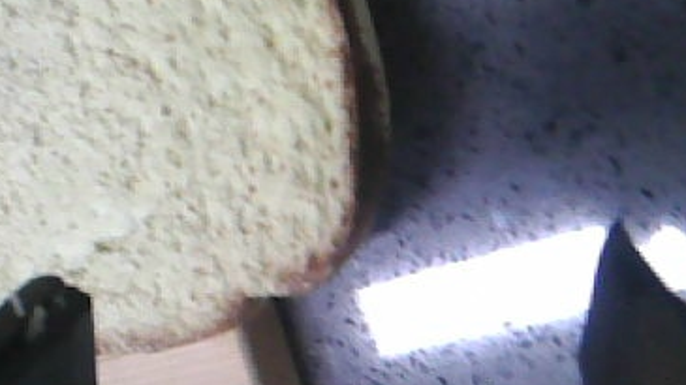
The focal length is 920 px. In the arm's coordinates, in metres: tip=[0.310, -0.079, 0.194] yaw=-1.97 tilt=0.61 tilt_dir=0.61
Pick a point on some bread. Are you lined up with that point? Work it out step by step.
Bread: pixel (117, 68)
Going straight down, the gripper lands at: (552, 217)
Error right in the image ≈ -0.085 m
Error up in the image ≈ 0.032 m
Image right, in the arm's axes = (cos(yaw), sin(yaw)) = (cos(-1.97), sin(-1.97)) = (-0.389, -0.921)
Image up, in the arm's axes = (-sin(yaw), cos(yaw)) = (0.921, -0.389)
Move = error right × image right + error up × image up = -0.085 × (-0.389, -0.921) + 0.032 × (0.921, -0.389) = (0.063, 0.066) m
New position = tip + move = (0.310, -0.079) + (0.063, 0.066) = (0.373, -0.013) m
Length of the move = √(0.063² + 0.066²) = 0.091 m
Lined up (within 0.02 m)? 0.091 ≥ 0.02, so no
